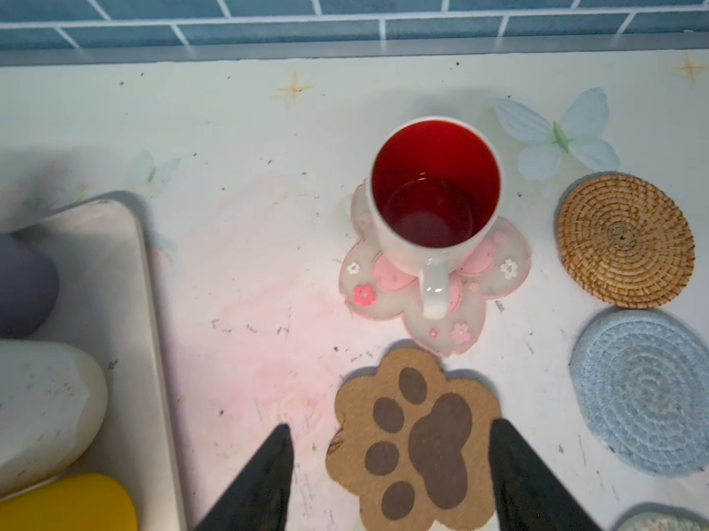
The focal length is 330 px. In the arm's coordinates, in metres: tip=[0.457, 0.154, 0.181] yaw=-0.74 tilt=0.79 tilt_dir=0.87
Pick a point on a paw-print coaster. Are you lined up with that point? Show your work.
Paw-print coaster: at (418, 440)
Where the gripper would land if lowered vertically: (393, 390)
Gap right in the image ≈ 0.018 m
Gap up in the image ≈ -0.031 m
Image right, in the arm's axes = (cos(yaw), sin(yaw)) = (cos(-0.74), sin(-0.74)) = (0.738, -0.674)
Image up, in the arm's axes = (-sin(yaw), cos(yaw)) = (0.674, 0.738)
Move = gap right × image right + gap up × image up = 0.018 × (0.738, -0.674) + (-0.031) × (0.674, 0.738) = (-0.008, -0.035) m
New position = tip + move = (0.457, 0.154) + (-0.008, -0.035) = (0.449, 0.119) m
Distance to move = √((-0.008)² + (-0.035)²) = 0.036 m
Lined up (within 0.02 m)? 0.036 ≥ 0.02, so no
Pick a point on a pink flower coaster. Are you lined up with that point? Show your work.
Pink flower coaster: at (507, 271)
Where the gripper would land if lowered vertically: (393, 390)
Gap right in the image ≈ 0.095 m
Gap up in the image ≈ 0.086 m
Image right, in the arm's axes = (cos(yaw), sin(yaw)) = (cos(-0.74), sin(-0.74)) = (0.738, -0.674)
Image up, in the arm's axes = (-sin(yaw), cos(yaw)) = (0.674, 0.738)
Move = gap right × image right + gap up × image up = 0.095 × (0.738, -0.674) + 0.086 × (0.674, 0.738) = (0.128, -0.001) m
New position = tip + move = (0.457, 0.154) + (0.128, -0.001) = (0.585, 0.153) m
Distance to move = √(0.128² + (-0.001)²) = 0.128 m
Lined up (within 0.02 m)? 0.128 ≥ 0.02, so no
